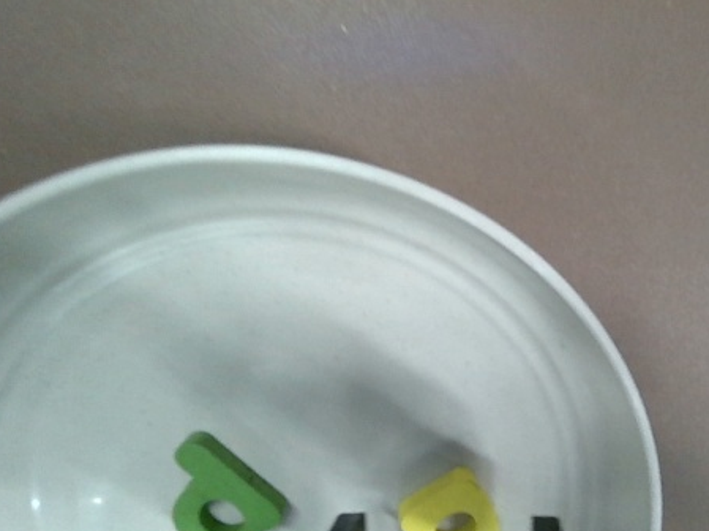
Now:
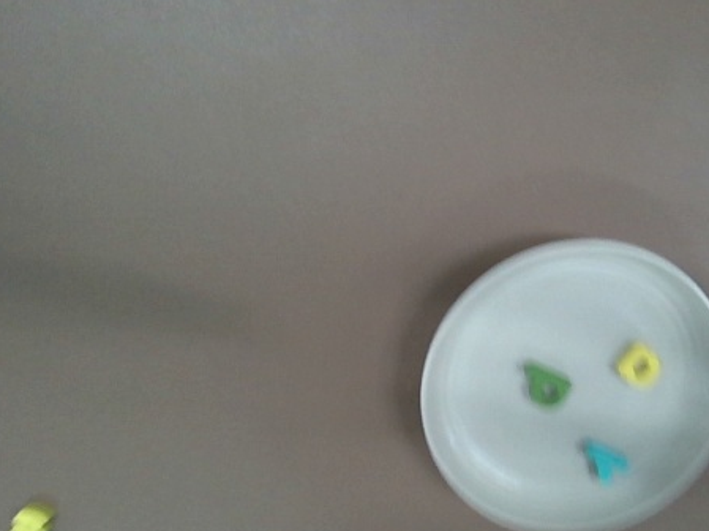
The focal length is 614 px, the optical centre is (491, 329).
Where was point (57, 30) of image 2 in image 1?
out of view
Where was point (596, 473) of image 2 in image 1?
out of view
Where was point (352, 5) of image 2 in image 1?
out of view
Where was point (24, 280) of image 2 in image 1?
out of view
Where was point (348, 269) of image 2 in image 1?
out of view
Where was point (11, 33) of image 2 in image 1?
out of view
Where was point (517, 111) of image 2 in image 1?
out of view
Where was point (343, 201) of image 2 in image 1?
out of view
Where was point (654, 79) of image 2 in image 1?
out of view
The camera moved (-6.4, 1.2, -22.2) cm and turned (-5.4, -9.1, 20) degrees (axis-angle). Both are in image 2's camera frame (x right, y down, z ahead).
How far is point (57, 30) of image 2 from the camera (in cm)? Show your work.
Same point in image 1: out of view, so can't triangulate
Depth ≈ 32.4 cm
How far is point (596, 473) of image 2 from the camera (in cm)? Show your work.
Same point in image 1: out of view, so can't triangulate
Depth ≈ 42.2 cm
